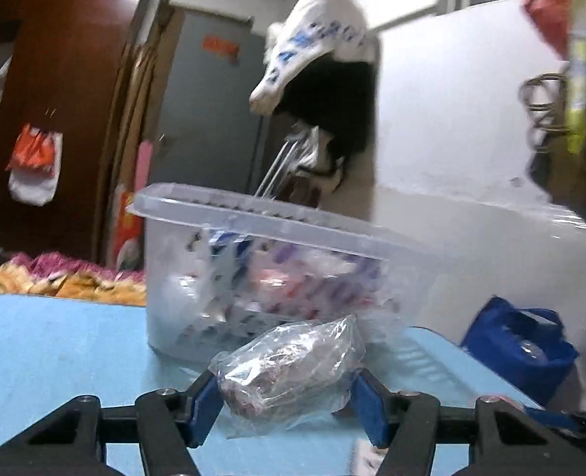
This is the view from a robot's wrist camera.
[request] I need to know which of the surface at (x=495, y=314) and the surface at (x=32, y=309) is farther from the camera.
[reply] The surface at (x=495, y=314).
[request] From the camera, how far is the surface at (x=436, y=92)? Answer in metres.
[reply] About 1.085m.
[request] What's the range from the camera to the surface at (x=4, y=343)? Answer in metres.
[reply] About 0.222m.
[request] what depth is the surface at (x=18, y=44) at
Answer in metres.
[reply] About 1.600m.
